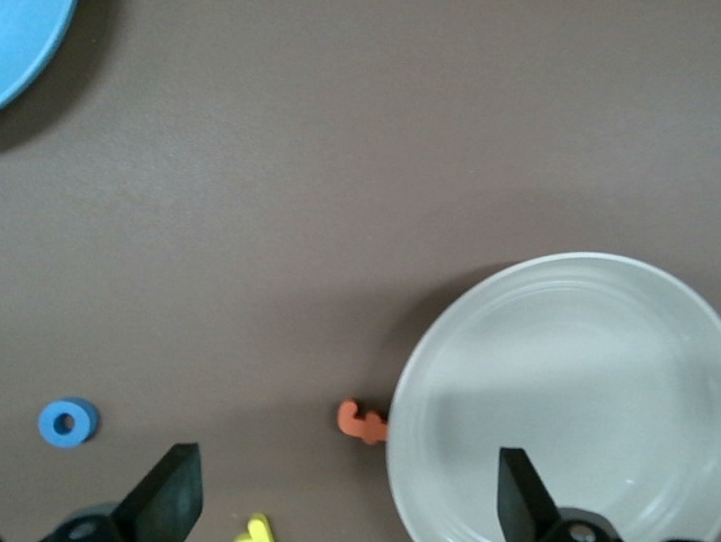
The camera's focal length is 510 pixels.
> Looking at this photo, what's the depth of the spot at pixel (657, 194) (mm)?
276 millimeters
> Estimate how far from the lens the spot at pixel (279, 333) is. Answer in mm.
275 millimeters
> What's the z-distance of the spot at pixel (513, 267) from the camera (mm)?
249 millimeters
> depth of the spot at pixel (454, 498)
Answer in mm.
279 millimeters
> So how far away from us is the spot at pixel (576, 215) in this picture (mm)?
276 millimeters
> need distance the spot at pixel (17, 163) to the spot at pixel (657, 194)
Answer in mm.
341 millimeters
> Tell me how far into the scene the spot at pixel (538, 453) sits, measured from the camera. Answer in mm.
281 millimeters
